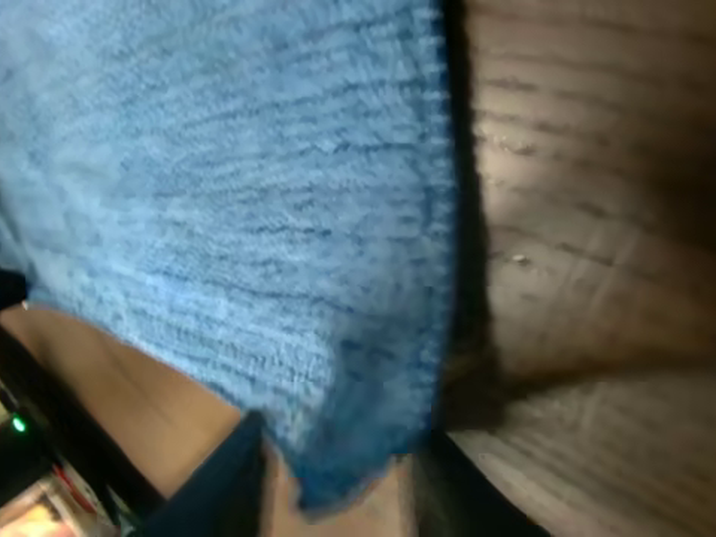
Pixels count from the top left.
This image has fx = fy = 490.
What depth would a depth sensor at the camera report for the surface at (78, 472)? 338 mm
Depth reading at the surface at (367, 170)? 71 mm
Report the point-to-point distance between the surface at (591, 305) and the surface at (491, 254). 14 mm
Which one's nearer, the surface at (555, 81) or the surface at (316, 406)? The surface at (555, 81)
